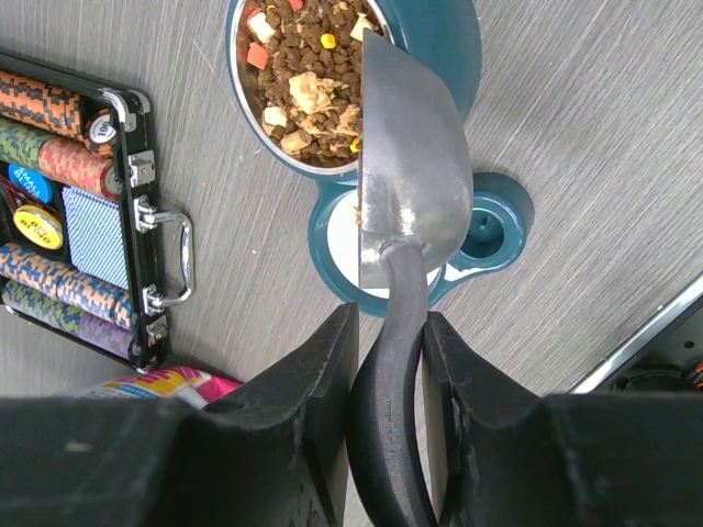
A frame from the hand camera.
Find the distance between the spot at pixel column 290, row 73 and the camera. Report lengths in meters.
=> 0.281 m
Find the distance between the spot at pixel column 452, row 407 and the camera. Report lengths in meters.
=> 0.076 m
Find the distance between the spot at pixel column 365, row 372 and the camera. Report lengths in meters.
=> 0.116 m
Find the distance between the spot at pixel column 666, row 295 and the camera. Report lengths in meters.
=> 0.307 m
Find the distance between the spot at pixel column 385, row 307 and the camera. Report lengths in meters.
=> 0.375 m
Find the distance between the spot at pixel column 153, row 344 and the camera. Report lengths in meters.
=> 0.517 m
